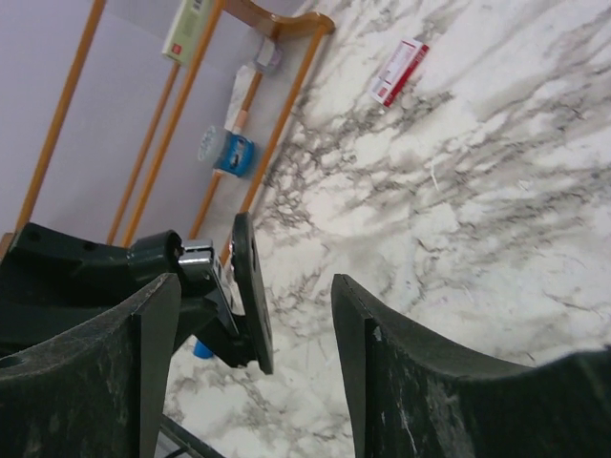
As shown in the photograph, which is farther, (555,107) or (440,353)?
(555,107)

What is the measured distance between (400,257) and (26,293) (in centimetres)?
28.5

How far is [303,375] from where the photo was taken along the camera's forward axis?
0.426 meters

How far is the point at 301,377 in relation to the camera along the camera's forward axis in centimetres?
42.7

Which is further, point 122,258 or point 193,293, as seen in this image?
point 122,258

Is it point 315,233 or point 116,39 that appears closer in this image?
point 315,233

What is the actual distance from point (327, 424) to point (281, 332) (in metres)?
0.126

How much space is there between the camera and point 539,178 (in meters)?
0.294

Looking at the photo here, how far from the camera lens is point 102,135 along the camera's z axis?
2.449 ft

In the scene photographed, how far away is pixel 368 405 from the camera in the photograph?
0.095 meters

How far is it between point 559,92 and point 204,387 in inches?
21.33

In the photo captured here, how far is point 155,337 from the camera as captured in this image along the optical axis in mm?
111

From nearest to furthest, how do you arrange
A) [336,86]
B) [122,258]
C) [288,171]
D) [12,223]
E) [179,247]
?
[179,247], [122,258], [336,86], [288,171], [12,223]

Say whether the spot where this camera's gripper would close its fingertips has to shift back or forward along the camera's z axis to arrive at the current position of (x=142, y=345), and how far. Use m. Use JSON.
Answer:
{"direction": "back", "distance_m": 0.047}

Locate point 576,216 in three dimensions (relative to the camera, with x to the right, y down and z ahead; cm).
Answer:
(16.6, -0.8, 26.8)

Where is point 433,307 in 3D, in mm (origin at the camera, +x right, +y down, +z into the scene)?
(98, 61, 329)

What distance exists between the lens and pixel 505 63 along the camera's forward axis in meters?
0.345

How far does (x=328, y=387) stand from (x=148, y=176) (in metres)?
0.373

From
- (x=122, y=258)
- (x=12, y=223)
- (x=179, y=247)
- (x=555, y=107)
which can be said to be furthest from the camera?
(x=12, y=223)

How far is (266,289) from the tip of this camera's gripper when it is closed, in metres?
0.391

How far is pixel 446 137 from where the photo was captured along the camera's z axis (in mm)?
370

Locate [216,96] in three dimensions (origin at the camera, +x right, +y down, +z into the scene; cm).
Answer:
(-19.0, -27.9, 86.3)

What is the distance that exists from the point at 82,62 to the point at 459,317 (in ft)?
1.793

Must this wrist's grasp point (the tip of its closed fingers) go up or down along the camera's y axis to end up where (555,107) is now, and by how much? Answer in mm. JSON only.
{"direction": "up", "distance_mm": 104}

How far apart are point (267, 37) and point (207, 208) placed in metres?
0.312

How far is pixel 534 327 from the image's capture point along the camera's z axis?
267 mm

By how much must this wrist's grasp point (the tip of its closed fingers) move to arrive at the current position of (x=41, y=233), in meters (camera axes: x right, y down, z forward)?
(-0.144, -0.017, 0.092)
